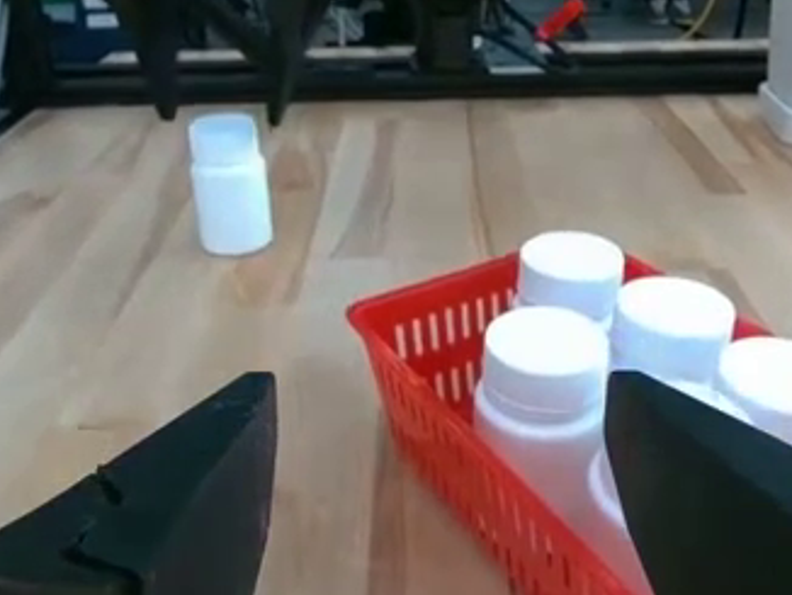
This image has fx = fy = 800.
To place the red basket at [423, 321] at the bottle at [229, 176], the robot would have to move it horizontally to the left in the image.
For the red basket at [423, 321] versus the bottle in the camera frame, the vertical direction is down.
